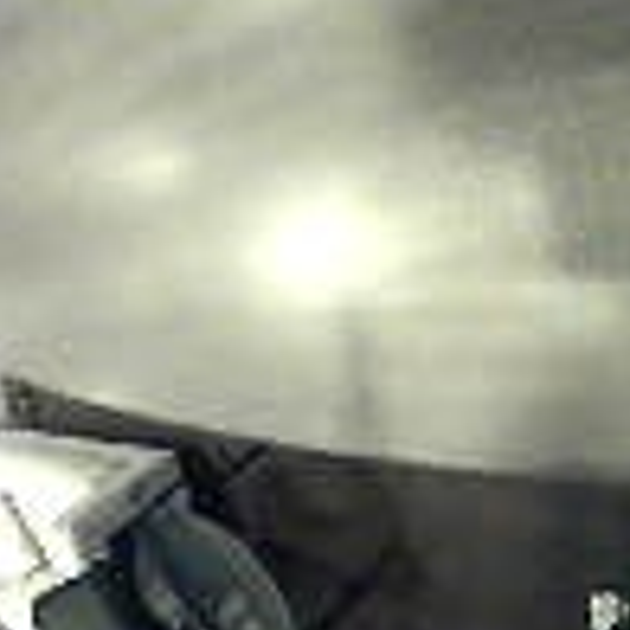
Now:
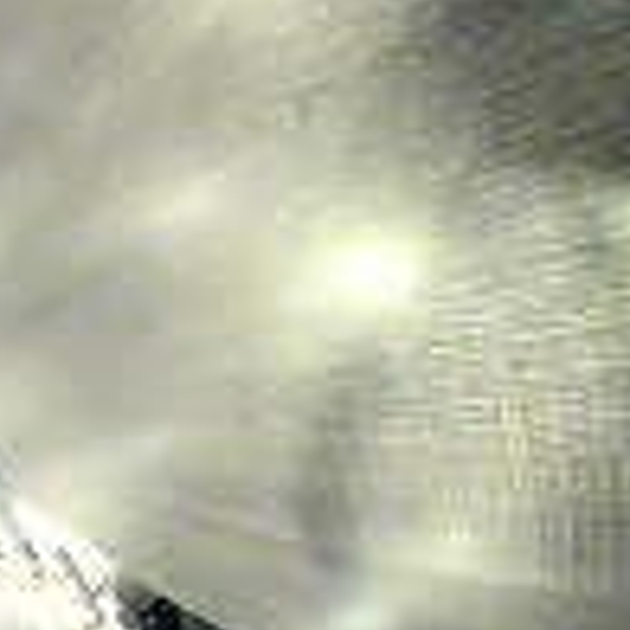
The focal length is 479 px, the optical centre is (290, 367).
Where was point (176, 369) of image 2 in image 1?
[327, 175]
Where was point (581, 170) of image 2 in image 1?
[623, 54]
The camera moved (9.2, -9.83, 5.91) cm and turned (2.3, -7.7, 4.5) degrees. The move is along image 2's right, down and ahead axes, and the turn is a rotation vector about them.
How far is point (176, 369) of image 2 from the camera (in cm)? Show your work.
Match in image 1: (327, 175)
Lens distortion: too large to triangulate
Depth by eye ≈ 19.1 cm
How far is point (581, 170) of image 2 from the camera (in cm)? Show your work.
Match in image 1: (623, 54)
Lens distortion: too large to triangulate
Depth by eye ≈ 7.7 cm
